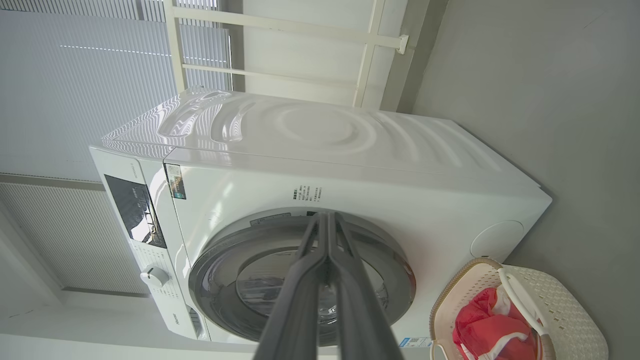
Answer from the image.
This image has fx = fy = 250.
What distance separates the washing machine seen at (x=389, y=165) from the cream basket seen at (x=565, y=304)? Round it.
36 centimeters
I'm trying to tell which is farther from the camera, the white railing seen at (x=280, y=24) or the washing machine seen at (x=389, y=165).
the white railing
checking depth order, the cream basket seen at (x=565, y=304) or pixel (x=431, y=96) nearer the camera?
the cream basket seen at (x=565, y=304)
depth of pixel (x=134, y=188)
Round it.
43 centimeters
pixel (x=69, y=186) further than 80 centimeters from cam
yes
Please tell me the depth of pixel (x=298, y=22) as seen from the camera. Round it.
110 centimeters
